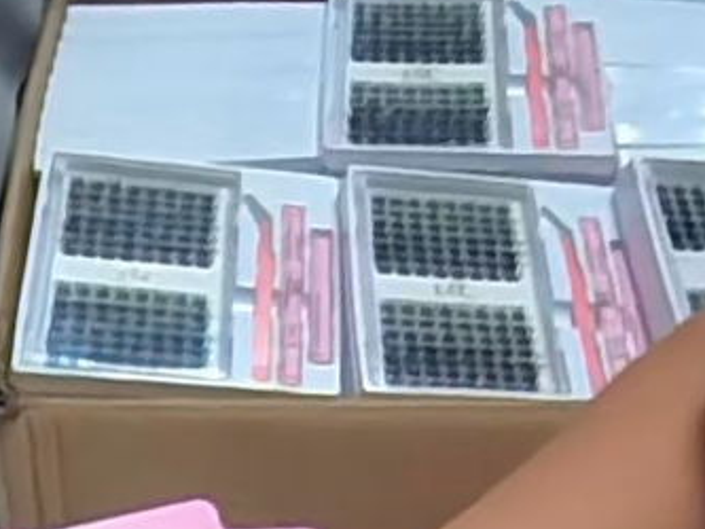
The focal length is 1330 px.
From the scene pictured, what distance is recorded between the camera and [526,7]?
861 millimetres

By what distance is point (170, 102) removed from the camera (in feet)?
2.712

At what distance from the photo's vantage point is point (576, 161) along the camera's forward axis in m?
0.797

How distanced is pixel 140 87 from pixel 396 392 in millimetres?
276

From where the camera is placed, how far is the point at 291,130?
0.814m

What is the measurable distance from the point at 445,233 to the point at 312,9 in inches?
7.76

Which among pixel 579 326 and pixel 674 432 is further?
pixel 579 326

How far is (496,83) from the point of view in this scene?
2.721ft

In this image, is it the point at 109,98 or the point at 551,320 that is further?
the point at 109,98

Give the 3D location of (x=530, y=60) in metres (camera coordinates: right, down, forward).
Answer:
(0.111, -0.128, 0.828)

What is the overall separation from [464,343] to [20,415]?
240 mm

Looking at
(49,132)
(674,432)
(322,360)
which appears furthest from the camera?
(49,132)

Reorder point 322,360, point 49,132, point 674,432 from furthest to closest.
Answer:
point 49,132 → point 322,360 → point 674,432

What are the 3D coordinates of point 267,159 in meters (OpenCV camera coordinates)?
(-0.051, -0.064, 0.803)

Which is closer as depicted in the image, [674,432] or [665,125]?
[674,432]

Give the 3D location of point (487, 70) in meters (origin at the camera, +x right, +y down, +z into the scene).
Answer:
(0.086, -0.123, 0.837)

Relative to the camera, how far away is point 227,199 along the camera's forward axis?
79.1 centimetres

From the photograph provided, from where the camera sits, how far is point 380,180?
782 millimetres

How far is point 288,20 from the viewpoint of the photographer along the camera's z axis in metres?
0.873

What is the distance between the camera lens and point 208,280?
762 mm

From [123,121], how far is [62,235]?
9.2cm

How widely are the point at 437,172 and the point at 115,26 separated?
253 millimetres

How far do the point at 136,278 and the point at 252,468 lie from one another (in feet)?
0.456
